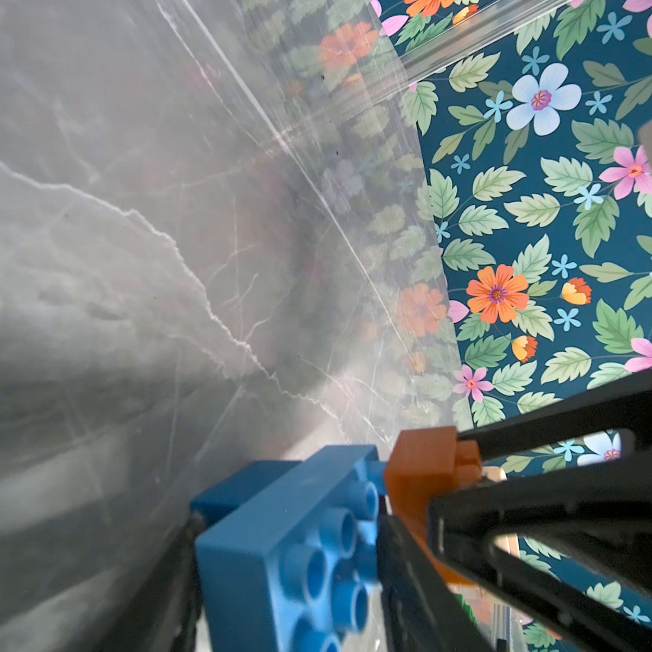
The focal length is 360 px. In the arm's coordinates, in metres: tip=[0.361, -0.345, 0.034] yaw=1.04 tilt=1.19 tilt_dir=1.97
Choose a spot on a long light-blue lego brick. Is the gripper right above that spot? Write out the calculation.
Long light-blue lego brick: pixel (289, 541)
Where the gripper would land: (298, 534)
Error right in the picture ≈ -0.024 m
Error up in the picture ≈ 0.002 m
Picture right, in the arm's axes = (cos(yaw), sin(yaw)) = (cos(1.04), sin(1.04)) = (0.506, 0.862)
Picture up, in the arm's axes = (-sin(yaw), cos(yaw)) = (-0.862, 0.506)
Move = error right · picture right + error up · picture up = -0.024 · (0.506, 0.862) + 0.002 · (-0.862, 0.506) = (-0.014, -0.020) m
Goal = tip + move = (0.361, -0.345) + (-0.014, -0.020) = (0.347, -0.365) m
Length of the move = √((-0.014)² + (-0.020)²) = 0.024 m
Lined up (within 0.02 m)? 0.024 ≥ 0.02, so no
